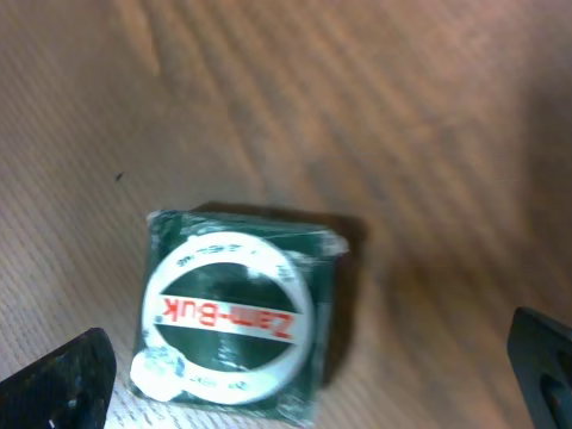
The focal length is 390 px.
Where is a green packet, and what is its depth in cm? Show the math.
Position in the image: (230, 341)
Endpoints: (143, 296), (327, 328)
Span in pixels = sqrt((327 - 143)^2 + (328 - 296)^2) = 187 px
Actual span: about 6.1 cm
Depth = focal length * actual span / span in pixels = 390 * 6.1 / 187 = 12.7 cm
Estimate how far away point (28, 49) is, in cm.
16.3
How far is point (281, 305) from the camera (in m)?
0.123
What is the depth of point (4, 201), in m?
0.159
